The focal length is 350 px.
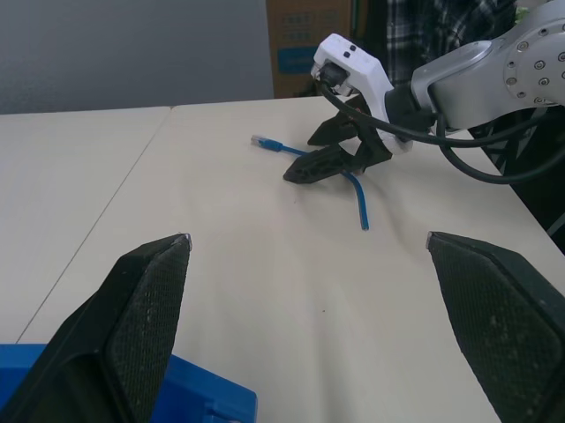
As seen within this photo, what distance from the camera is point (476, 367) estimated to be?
0.08 meters

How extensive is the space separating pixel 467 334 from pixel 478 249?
0.02 metres

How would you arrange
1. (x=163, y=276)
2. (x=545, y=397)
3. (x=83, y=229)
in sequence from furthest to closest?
(x=83, y=229), (x=163, y=276), (x=545, y=397)

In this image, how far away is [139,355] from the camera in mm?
67

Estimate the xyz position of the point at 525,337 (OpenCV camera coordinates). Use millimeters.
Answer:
(45, 23, 64)

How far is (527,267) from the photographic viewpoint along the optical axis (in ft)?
0.23

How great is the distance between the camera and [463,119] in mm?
266

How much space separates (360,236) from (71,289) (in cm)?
24.0

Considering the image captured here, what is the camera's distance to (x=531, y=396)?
0.06 m

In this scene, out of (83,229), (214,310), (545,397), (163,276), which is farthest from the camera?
(83,229)

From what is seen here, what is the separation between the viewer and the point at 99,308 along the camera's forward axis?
63 mm

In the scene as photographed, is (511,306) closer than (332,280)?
Yes

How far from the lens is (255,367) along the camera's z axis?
0.709ft

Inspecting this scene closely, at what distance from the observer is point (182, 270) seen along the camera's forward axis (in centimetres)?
9.6

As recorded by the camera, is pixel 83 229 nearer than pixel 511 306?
No

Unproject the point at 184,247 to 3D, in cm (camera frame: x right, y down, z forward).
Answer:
(-2.7, 1.0, 9.7)

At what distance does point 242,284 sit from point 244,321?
0.03 m

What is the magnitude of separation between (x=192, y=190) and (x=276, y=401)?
228 millimetres

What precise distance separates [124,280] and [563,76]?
0.28m

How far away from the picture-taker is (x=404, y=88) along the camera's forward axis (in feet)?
0.91

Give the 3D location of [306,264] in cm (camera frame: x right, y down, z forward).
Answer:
(1.9, 4.1, 27.6)

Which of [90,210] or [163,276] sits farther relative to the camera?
[90,210]

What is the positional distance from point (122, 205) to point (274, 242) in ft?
0.57
